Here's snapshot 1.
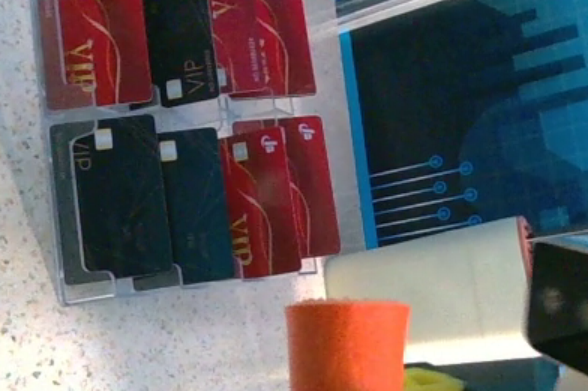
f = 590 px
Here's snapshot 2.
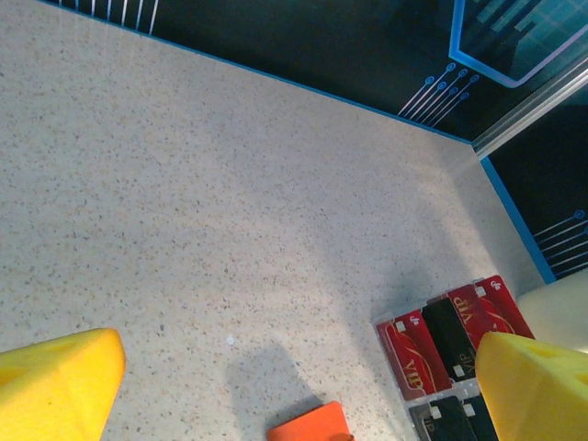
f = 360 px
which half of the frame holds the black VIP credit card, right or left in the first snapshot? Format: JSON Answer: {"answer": "left"}
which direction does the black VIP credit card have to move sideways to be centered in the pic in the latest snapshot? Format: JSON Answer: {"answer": "left"}
